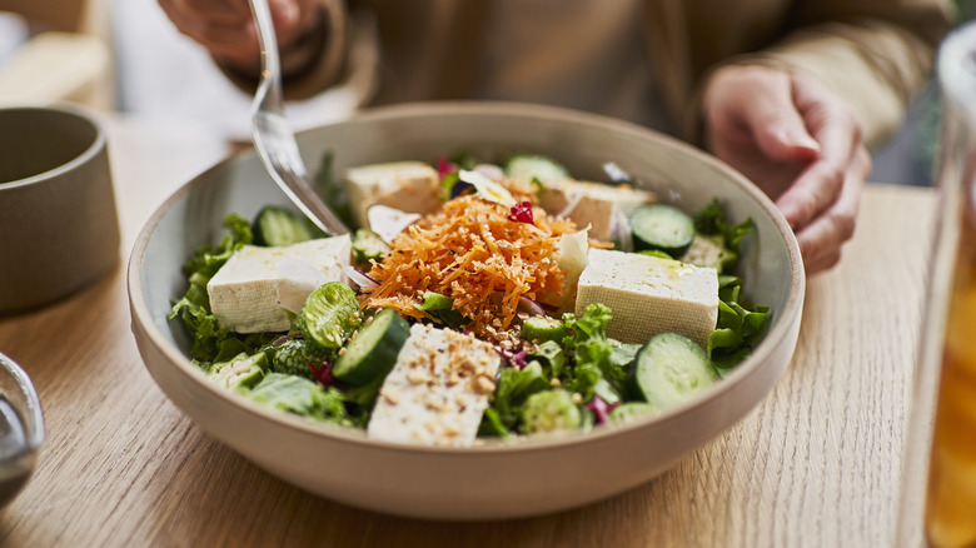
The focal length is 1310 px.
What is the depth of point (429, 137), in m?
0.37
